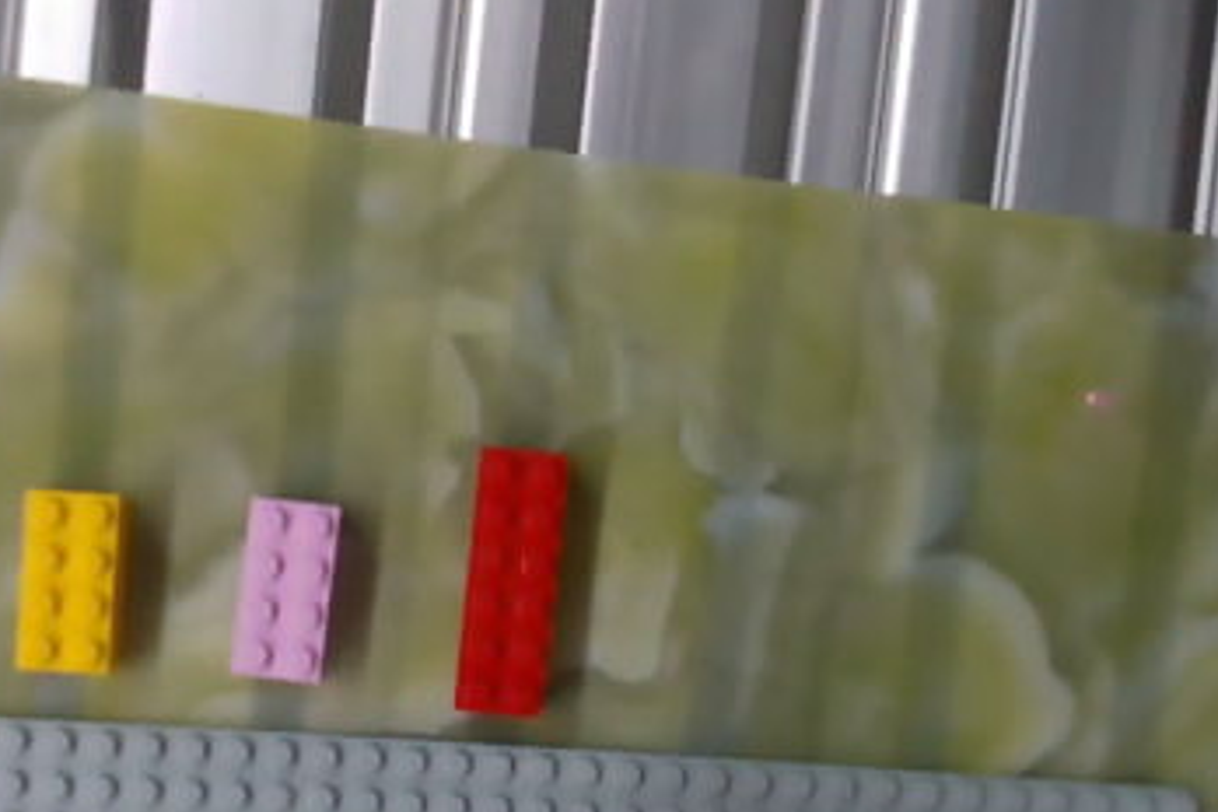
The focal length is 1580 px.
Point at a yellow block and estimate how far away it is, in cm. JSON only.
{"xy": [71, 530], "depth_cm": 27.3}
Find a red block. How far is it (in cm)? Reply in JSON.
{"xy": [523, 474], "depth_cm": 27.6}
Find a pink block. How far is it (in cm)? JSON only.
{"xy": [288, 526], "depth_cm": 27.5}
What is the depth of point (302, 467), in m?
0.285
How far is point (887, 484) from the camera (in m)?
0.290
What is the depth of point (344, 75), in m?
0.284
